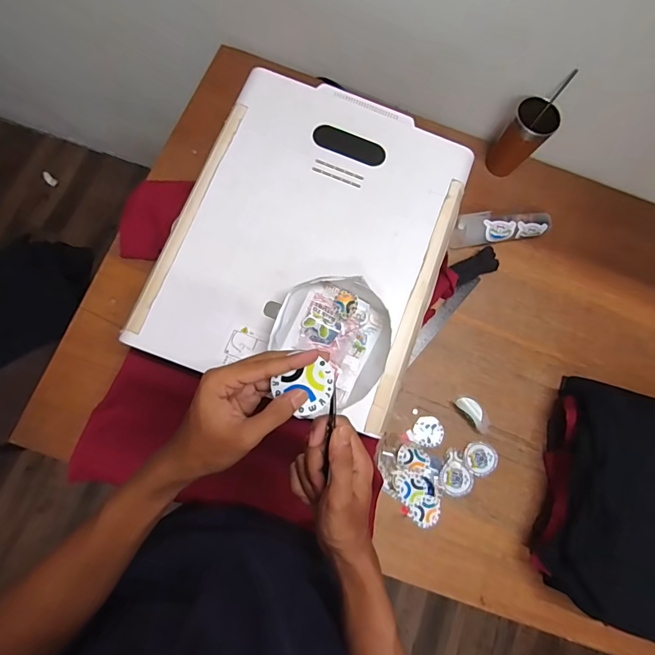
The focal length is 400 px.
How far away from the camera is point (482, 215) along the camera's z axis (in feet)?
2.658

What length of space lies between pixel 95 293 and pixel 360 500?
0.611 metres

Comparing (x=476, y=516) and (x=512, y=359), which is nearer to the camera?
(x=476, y=516)

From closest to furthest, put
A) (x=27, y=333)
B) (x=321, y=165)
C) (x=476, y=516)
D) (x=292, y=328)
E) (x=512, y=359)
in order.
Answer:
(x=292, y=328), (x=321, y=165), (x=476, y=516), (x=512, y=359), (x=27, y=333)

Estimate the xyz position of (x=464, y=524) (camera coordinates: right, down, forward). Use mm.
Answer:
(243, 349, 713)

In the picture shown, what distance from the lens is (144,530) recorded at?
353 mm

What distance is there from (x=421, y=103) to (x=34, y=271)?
1016mm

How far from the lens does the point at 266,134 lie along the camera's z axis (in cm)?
64.2

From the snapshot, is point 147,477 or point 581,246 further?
point 581,246

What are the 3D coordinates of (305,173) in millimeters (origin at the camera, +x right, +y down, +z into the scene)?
(-35, -244, 638)

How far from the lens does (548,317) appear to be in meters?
0.806

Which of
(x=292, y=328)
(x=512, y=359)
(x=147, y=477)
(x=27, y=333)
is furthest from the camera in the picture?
(x=27, y=333)

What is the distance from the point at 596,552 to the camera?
0.613 m

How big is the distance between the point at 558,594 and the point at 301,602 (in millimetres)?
558

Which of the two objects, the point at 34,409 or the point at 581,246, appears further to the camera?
the point at 581,246

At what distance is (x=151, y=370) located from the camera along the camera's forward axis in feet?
2.133

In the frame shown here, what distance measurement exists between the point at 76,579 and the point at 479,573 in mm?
636

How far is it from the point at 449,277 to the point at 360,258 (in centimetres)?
22.7

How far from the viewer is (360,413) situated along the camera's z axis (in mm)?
569

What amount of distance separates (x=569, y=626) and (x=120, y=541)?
0.761m

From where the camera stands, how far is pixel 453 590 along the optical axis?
692mm

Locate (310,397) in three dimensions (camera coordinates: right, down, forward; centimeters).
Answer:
(-1.5, 6.4, 36.6)

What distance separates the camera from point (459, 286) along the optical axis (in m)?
0.807
